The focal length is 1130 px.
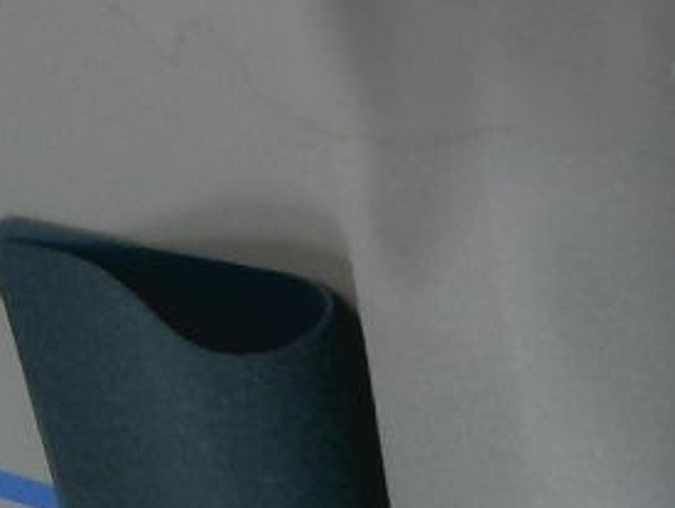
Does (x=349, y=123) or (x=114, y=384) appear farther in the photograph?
(x=114, y=384)

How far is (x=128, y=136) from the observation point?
0.23m

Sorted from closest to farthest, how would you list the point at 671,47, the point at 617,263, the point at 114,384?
the point at 671,47 < the point at 617,263 < the point at 114,384

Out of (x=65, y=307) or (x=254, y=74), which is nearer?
(x=254, y=74)

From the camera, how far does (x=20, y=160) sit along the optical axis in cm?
24.5

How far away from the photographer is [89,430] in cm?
25.9

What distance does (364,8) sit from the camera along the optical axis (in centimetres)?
18.4

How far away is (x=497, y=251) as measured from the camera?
19.5 centimetres

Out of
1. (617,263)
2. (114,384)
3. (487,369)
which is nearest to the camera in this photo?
(617,263)

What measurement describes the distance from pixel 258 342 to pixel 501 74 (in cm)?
7.9

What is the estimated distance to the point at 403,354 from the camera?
8.56 inches

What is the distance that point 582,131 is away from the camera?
175 millimetres

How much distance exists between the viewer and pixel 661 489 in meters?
0.20

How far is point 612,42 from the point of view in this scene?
0.544 feet

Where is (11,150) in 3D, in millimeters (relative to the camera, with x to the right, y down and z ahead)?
(-70, -22, 245)

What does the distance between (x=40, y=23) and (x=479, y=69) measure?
93mm

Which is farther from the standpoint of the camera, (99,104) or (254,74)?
(99,104)

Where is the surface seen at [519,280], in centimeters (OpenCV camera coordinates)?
(3.1, 0.5, 19.6)

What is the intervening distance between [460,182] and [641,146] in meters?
0.03

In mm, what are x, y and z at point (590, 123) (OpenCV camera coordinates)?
(39, -20, 174)

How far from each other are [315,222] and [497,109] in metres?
0.05
